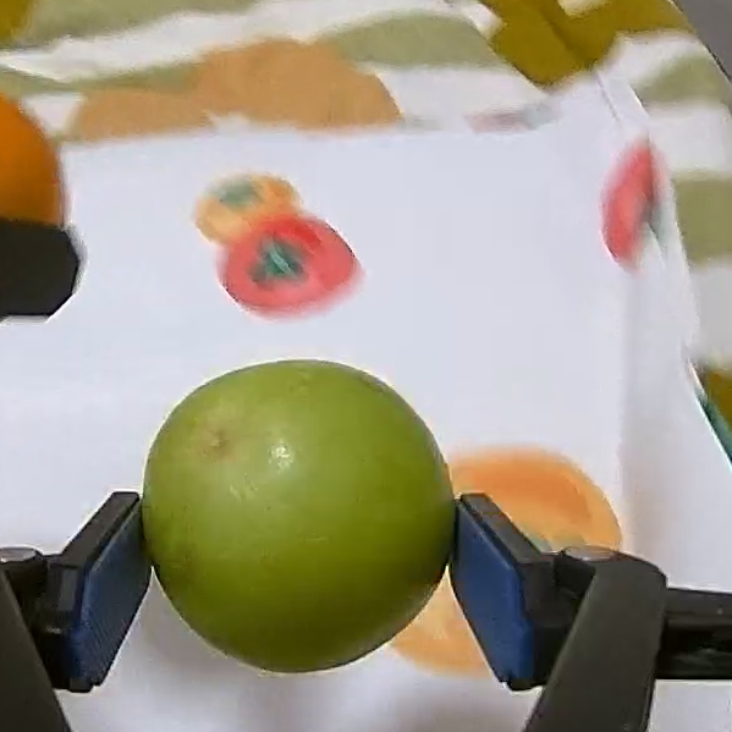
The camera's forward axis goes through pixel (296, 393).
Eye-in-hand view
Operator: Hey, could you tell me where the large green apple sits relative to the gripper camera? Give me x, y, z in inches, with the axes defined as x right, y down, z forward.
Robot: 0.0, 1.0, 4.7
